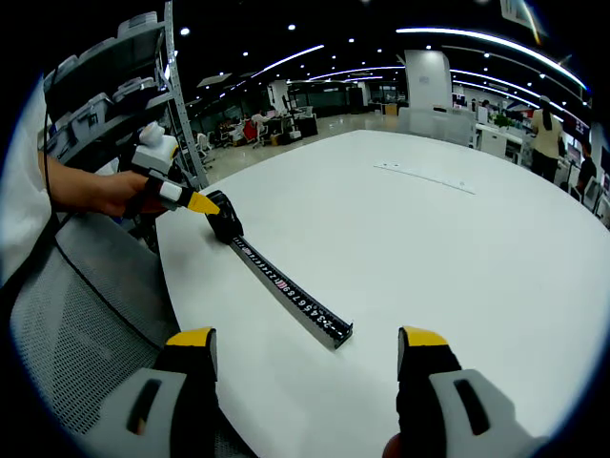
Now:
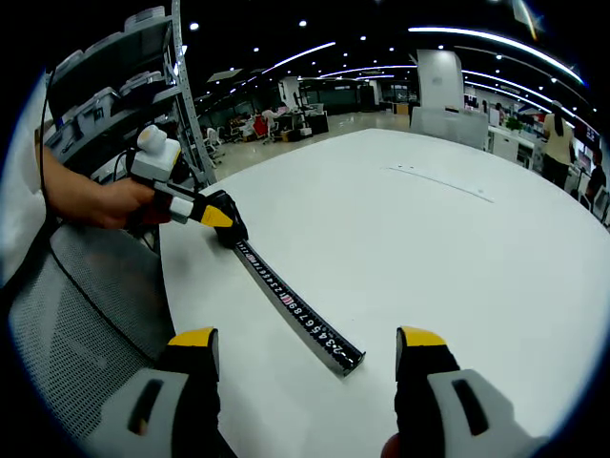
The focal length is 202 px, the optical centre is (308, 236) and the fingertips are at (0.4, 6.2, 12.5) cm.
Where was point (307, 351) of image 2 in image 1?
[306, 346]
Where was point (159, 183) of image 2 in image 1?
[155, 172]
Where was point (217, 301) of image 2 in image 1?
[217, 291]
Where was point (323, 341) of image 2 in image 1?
[321, 323]
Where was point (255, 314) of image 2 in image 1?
[255, 309]
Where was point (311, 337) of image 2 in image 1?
[310, 320]
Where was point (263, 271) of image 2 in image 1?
[258, 261]
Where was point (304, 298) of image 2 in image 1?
[298, 284]
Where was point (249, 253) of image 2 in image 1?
[245, 247]
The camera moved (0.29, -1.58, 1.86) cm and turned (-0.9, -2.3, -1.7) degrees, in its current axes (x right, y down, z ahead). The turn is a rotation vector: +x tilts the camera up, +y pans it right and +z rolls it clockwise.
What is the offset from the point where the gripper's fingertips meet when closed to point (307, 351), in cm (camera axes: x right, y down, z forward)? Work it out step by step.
Match in image 1: (306, 346)
Lens distortion: too large to triangulate
Estimated depth ~ 17.3 cm
Right of the camera ~ -0.1 cm
Down from the camera ~ 11.2 cm
Offset = (right, down, depth) - fingertips = (-0.1, 11.2, 17.3) - (0.4, 6.2, 12.5) = (-0.5, 5.0, 4.8) cm
Between the fingers? no
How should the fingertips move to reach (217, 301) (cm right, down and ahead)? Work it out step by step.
Match in image 1: (217, 291)
Lens distortion: too large to triangulate
Estimated depth ~ 23.7 cm
Right of the camera ~ -12.0 cm
Down from the camera ~ 8.7 cm
Offset = (right, down, depth) - fingertips = (-12.0, 8.7, 23.7) - (0.4, 6.2, 12.5) = (-12.4, 2.5, 11.2) cm
Between the fingers? no
